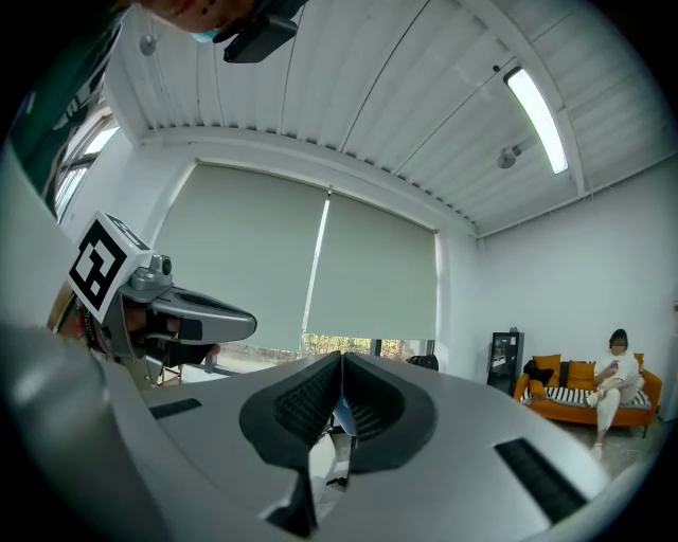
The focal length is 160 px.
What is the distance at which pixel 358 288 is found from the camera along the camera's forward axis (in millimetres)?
1860

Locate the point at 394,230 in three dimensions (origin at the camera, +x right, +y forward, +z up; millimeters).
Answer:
(801, 2261, 632)

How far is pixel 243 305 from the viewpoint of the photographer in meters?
1.41

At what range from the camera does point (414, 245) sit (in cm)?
234.7

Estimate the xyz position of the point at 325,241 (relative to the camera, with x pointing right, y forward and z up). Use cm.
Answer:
(-17.6, 184.4, 36.2)

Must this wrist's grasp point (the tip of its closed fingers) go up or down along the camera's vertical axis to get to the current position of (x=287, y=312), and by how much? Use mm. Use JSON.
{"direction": "down", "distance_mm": 353}

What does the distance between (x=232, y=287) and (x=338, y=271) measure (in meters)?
1.14

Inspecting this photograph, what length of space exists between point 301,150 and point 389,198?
1.35 meters

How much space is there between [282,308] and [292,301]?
0.13m

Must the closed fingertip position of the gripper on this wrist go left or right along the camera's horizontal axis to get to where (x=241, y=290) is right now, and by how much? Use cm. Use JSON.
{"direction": "left", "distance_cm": 98.5}

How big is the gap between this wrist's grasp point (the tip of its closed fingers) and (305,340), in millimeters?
1769

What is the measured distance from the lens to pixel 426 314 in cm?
215.6

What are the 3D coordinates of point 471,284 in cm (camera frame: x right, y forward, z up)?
(237.7, 241.1, -21.0)

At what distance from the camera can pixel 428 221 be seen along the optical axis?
238.8 centimetres

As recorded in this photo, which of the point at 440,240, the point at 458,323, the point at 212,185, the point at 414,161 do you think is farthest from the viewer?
the point at 440,240

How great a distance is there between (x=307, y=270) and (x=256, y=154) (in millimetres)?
1619

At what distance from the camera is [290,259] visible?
1666mm

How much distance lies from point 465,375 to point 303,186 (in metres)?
3.84

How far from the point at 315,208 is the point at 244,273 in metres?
1.13

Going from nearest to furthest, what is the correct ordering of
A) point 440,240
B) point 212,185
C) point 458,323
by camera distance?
point 212,185 → point 458,323 → point 440,240

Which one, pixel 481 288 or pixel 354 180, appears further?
pixel 481 288

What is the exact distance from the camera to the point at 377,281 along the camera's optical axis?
1972 millimetres

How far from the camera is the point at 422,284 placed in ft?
7.34

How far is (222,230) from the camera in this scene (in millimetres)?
1476

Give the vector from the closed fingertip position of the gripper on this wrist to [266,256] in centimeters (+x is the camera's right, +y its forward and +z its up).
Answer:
(-77.5, 147.9, 22.1)

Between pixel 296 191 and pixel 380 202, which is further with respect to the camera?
pixel 380 202

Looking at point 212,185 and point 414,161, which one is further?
point 414,161
